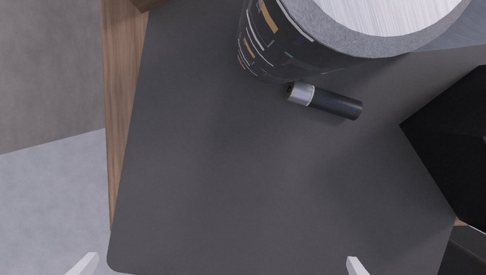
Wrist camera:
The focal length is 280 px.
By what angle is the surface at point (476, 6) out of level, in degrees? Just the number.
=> 88
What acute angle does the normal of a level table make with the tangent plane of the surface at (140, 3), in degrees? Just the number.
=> 0
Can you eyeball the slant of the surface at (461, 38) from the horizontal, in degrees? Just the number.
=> 87
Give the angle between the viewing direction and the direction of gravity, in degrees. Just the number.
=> 9
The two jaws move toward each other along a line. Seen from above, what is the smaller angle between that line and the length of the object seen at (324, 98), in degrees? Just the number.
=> 16
